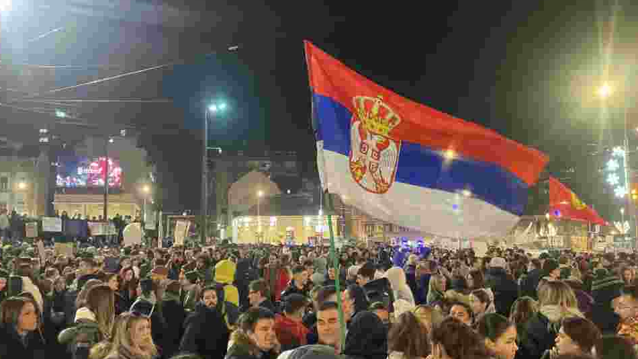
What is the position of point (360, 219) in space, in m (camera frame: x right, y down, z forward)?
(5.66, 5.48, 77.97)

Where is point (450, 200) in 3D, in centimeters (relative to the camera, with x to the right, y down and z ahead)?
(140, 22, 606)

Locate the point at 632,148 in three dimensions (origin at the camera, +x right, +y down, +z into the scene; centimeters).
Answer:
(3469, -345, 6321)

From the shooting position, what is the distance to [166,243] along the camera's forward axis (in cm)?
3050

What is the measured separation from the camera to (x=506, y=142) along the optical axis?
635cm

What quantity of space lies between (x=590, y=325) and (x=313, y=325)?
9.26 feet

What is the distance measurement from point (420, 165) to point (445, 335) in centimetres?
277

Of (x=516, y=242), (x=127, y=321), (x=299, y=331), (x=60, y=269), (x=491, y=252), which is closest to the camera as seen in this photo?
(x=127, y=321)

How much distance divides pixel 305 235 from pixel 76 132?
3454 centimetres

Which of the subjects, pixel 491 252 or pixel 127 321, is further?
pixel 491 252

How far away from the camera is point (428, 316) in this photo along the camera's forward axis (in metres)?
5.48

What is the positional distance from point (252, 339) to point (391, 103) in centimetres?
294

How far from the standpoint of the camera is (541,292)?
5850 millimetres

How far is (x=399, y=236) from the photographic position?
49518 millimetres

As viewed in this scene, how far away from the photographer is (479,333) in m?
4.44

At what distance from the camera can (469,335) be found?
11.6 feet

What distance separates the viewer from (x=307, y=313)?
683 centimetres

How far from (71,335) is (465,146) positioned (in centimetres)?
445

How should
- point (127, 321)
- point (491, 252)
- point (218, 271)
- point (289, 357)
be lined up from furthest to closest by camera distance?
point (491, 252)
point (218, 271)
point (127, 321)
point (289, 357)

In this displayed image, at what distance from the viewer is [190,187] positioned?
7806cm

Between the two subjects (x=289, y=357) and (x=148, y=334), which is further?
(x=148, y=334)

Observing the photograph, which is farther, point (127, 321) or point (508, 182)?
point (508, 182)

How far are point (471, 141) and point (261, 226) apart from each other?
244 feet
